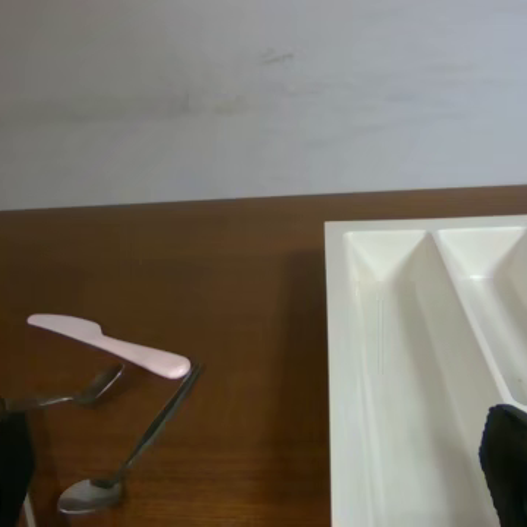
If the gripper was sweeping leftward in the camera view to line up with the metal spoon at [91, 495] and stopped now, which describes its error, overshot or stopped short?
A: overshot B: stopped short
B: stopped short
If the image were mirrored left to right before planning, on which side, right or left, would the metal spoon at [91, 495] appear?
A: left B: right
B: right
